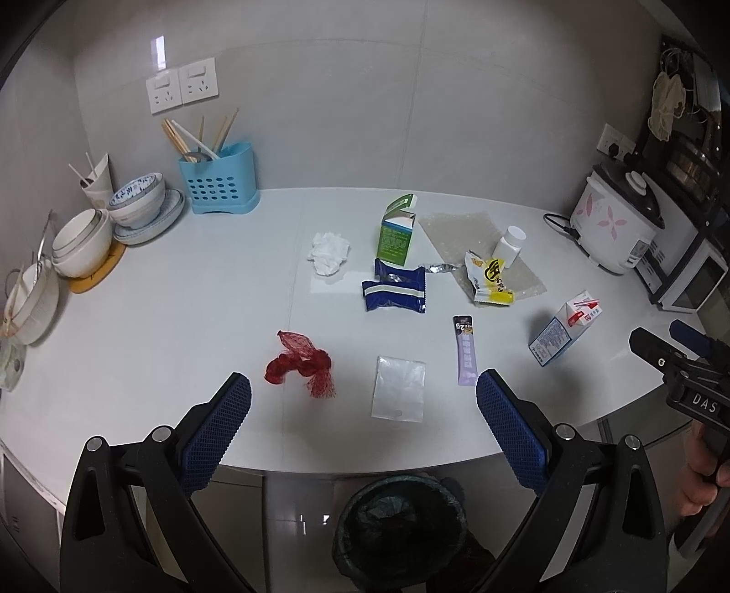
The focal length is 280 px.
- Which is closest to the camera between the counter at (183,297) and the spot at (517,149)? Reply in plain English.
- The counter at (183,297), I think.
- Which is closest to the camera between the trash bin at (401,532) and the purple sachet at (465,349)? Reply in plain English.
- The purple sachet, I think.
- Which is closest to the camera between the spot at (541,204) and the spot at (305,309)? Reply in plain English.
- The spot at (305,309), I think.
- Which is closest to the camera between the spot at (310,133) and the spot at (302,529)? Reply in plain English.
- The spot at (310,133), I think.
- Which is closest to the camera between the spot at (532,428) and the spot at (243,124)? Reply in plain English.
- The spot at (532,428), I think.
